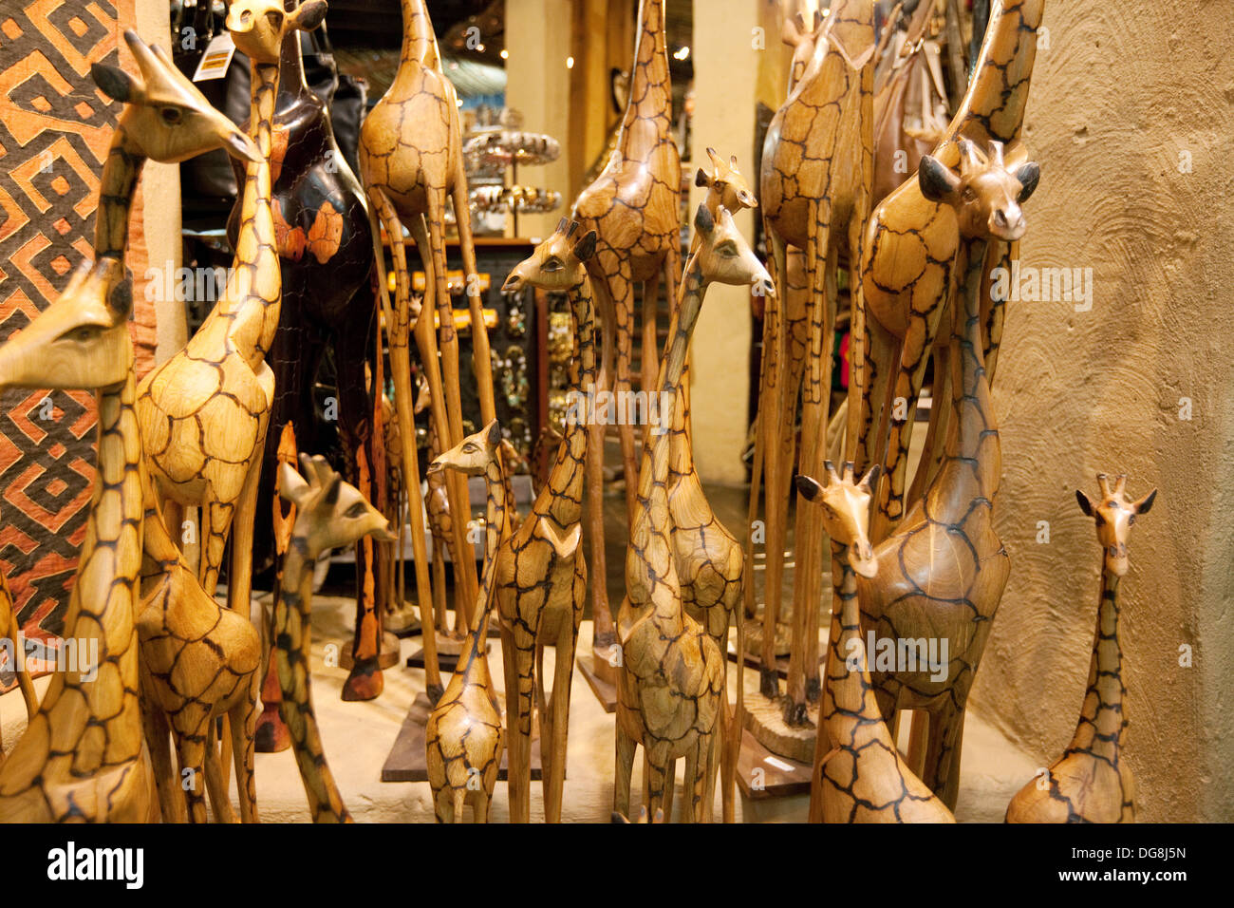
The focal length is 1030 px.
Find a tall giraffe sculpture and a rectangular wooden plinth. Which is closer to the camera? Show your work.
Tall giraffe sculpture: pixel (946, 530), depth ≈ 129.1 cm
Rectangular wooden plinth: pixel (414, 748), depth ≈ 179.7 cm
Depths: 129.1 < 179.7
Closer to the camera: tall giraffe sculpture
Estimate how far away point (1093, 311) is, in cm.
172.1
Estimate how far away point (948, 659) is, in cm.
130.2
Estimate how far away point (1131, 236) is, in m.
1.63
